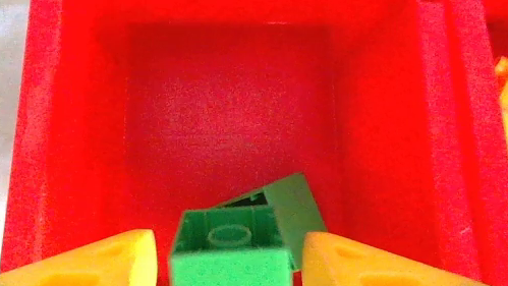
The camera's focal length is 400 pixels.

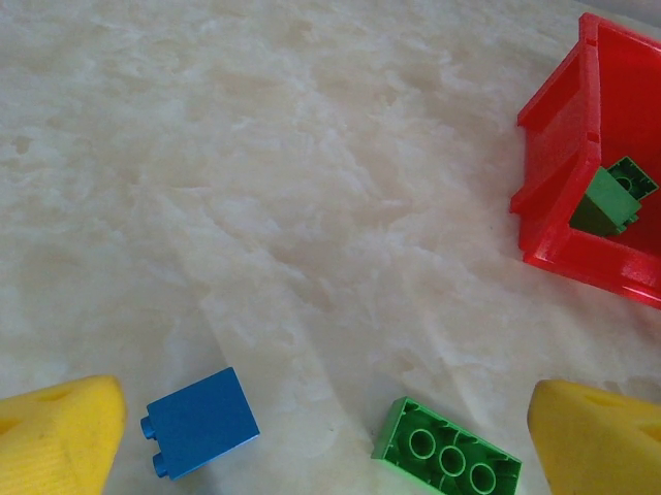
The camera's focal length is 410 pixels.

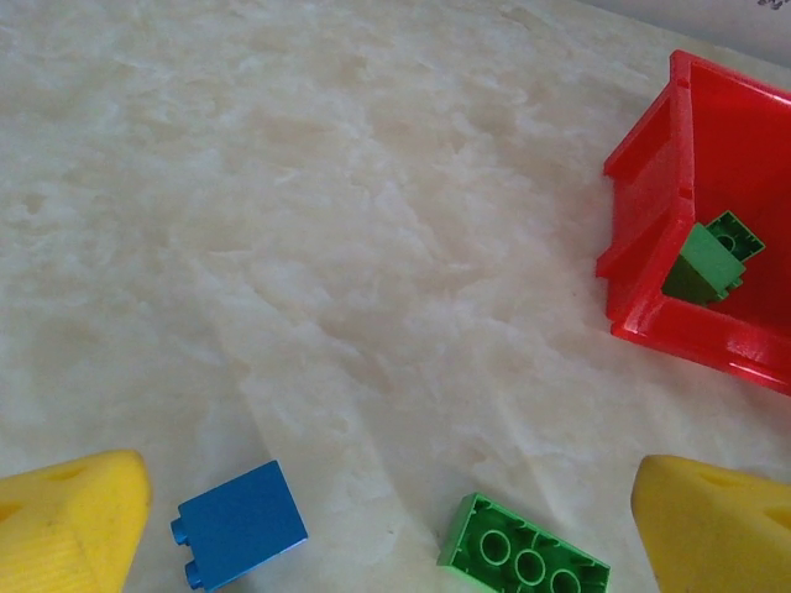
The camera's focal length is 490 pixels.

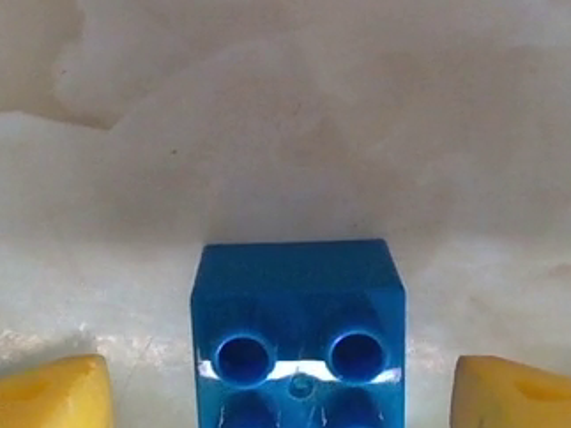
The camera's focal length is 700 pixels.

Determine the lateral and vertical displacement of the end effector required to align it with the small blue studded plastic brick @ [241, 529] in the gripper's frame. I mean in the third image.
Left 5.4 centimetres, down 8.0 centimetres
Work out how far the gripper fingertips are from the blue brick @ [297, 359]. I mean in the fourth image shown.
About 0.9 centimetres
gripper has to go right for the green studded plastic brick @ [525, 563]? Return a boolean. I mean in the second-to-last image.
True
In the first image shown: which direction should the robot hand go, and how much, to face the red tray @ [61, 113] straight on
Left 4.7 centimetres, up 2.1 centimetres
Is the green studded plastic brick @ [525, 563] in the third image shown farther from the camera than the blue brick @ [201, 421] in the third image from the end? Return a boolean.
True
